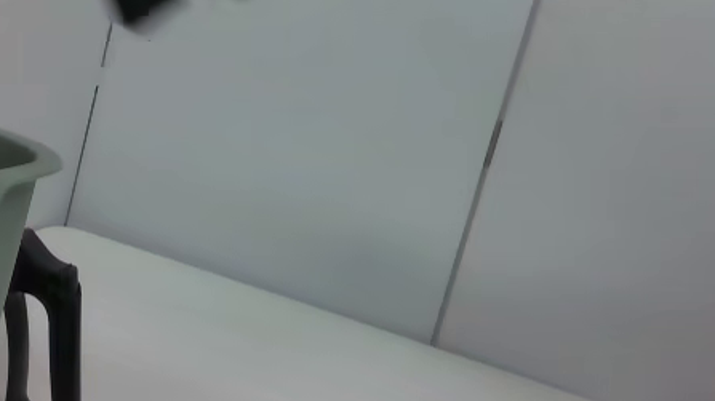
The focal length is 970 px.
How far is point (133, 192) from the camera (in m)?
0.998
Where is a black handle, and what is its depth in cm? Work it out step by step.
Position in the image: (43, 278)
Edge pixels: (8, 334), (79, 334)
Size in pixels = 79 − 8 = 71 px
Physical size ≈ 4.0 cm
Distance = focal length × physical size ÷ size in pixels = 970 × 4.0 ÷ 71 = 54.6 cm
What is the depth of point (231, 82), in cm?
96.2
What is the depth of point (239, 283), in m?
0.949
